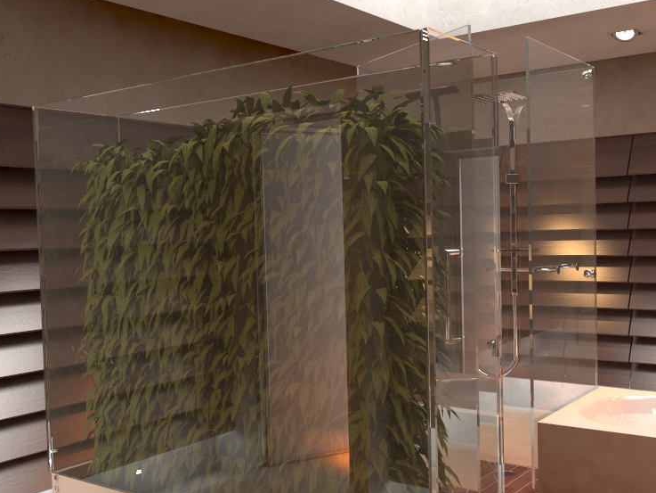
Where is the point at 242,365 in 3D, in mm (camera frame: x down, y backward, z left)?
(312, -2050, 223)

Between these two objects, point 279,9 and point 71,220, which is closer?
point 71,220

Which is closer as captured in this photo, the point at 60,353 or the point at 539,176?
the point at 60,353

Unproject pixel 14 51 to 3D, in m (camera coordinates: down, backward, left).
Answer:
(-0.90, -3.66, 1.45)

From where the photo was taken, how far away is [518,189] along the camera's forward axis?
4475mm

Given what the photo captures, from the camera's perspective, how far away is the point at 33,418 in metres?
3.70

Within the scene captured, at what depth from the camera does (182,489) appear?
2200 mm

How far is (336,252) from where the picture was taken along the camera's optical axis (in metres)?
1.86

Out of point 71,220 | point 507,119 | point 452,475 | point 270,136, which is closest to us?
point 452,475

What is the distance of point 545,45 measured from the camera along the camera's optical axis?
3654 millimetres

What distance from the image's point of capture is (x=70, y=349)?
248cm

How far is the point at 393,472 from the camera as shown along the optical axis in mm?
1785

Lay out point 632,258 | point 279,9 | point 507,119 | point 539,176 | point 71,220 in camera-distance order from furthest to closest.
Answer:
point 632,258, point 507,119, point 279,9, point 539,176, point 71,220

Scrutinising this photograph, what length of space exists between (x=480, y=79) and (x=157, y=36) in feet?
9.46

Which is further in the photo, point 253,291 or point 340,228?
point 253,291

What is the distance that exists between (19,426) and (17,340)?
401mm

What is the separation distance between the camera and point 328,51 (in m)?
1.86

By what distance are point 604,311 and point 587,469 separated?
8.58 ft

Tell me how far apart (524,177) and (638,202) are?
1.64 meters

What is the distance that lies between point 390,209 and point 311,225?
226mm

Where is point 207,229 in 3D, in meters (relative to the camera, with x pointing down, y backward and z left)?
(-0.04, -2.11, 0.32)

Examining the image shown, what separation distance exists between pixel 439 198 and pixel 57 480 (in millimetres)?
1646

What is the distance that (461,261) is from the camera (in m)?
1.82
